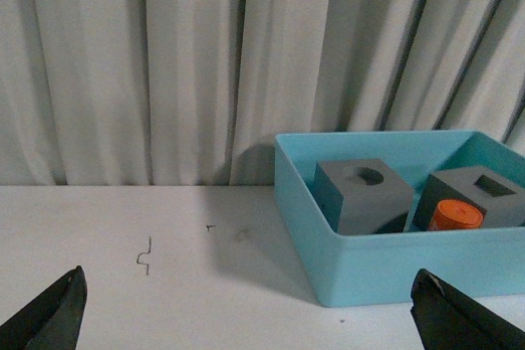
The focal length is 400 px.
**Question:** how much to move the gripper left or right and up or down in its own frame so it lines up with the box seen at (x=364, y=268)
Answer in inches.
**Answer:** Move the gripper 5.9 inches right and 7.7 inches down.

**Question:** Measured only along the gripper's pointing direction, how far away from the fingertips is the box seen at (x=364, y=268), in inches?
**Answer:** Roughly 8.8 inches ahead of the tips.

